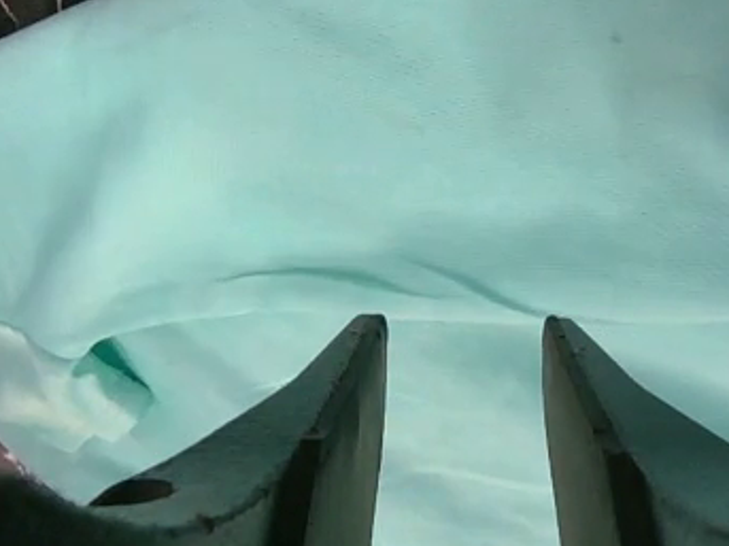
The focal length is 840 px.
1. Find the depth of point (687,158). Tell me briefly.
Point (687,158) appears at a camera distance of 16.9 centimetres.
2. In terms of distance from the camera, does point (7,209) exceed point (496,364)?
yes
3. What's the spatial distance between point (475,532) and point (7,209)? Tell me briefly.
A straight line from point (475,532) to point (7,209) would be 23.9 centimetres long.
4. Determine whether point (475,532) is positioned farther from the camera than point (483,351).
yes
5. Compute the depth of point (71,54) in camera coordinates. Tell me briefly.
Seen from the camera, point (71,54) lies at a depth of 26.9 centimetres.
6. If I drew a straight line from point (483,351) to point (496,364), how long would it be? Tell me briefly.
Straight-line distance, point (483,351) to point (496,364): 0.6 centimetres.
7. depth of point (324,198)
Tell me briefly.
In this image, the depth of point (324,198) is roughly 24.8 centimetres.
